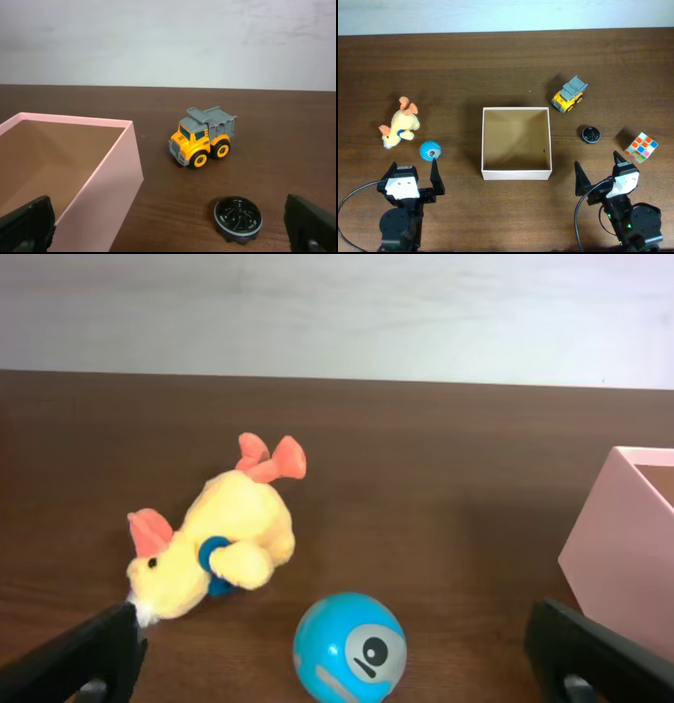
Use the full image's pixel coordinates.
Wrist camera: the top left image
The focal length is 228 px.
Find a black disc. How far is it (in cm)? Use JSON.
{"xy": [237, 217], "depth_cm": 25.1}
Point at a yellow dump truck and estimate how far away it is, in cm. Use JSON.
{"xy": [202, 136], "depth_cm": 33.9}
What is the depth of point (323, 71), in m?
0.523
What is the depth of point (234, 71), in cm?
57.9
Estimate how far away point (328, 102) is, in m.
0.504
